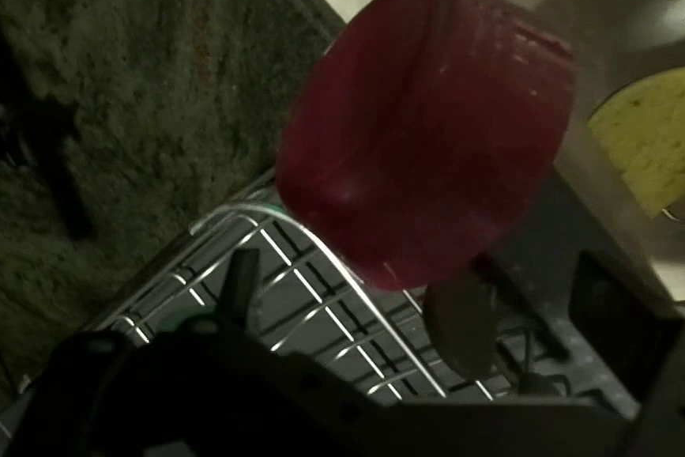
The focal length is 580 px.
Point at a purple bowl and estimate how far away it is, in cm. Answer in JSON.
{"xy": [427, 131], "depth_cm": 16.5}
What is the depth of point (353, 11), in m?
0.35
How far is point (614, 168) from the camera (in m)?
0.34
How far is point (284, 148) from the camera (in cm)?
22.2
